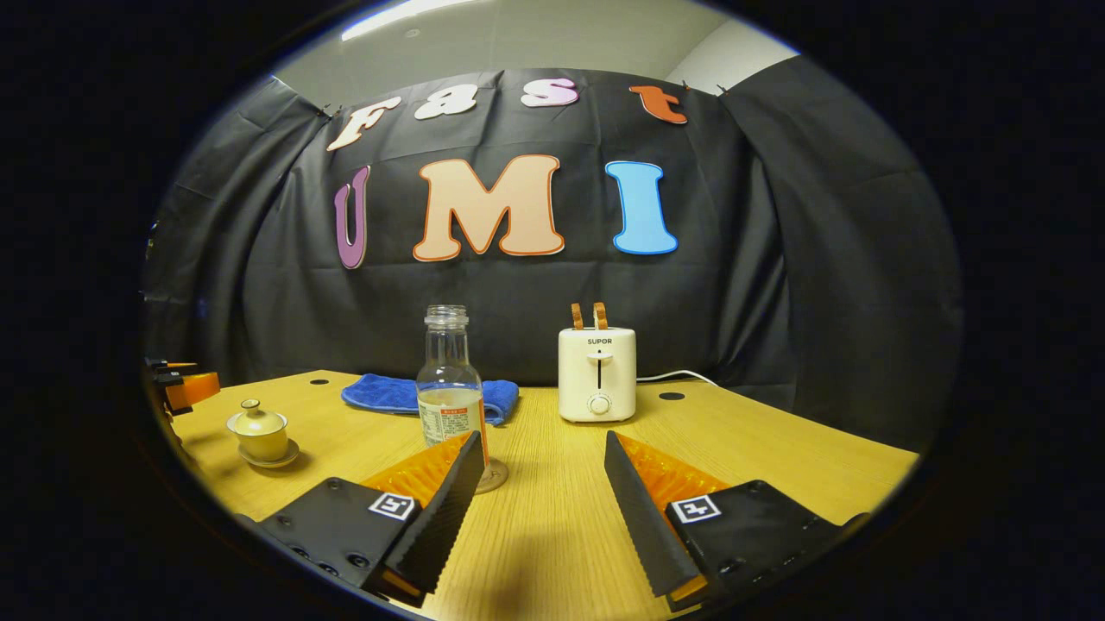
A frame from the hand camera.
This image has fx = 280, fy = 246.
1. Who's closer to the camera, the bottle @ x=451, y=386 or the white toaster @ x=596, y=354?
The bottle.
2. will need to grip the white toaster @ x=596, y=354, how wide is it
Approx. 0.116 m.
